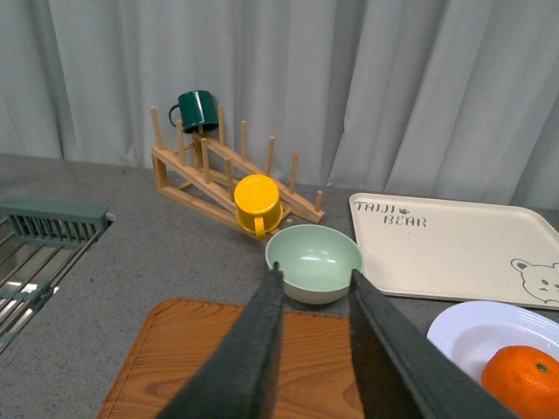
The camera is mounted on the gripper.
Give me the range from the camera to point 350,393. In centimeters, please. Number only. 37.3
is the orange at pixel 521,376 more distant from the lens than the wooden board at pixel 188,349 No
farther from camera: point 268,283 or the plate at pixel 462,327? plate at pixel 462,327
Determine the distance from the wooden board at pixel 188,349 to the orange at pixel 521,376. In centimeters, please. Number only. 35.1
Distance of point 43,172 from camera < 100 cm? Yes
